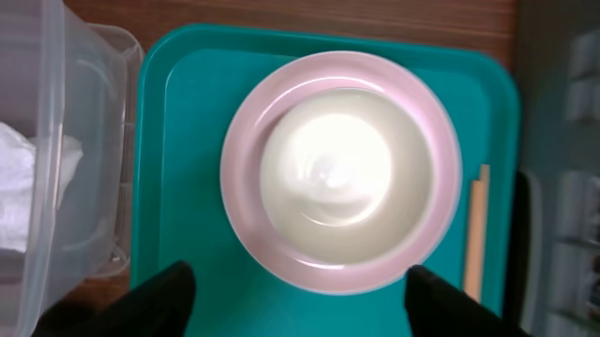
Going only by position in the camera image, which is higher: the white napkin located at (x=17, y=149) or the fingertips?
The white napkin located at (x=17, y=149)

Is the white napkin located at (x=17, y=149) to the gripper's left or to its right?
Left

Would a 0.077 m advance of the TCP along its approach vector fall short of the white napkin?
Yes

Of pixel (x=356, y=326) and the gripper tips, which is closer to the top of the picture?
The gripper tips

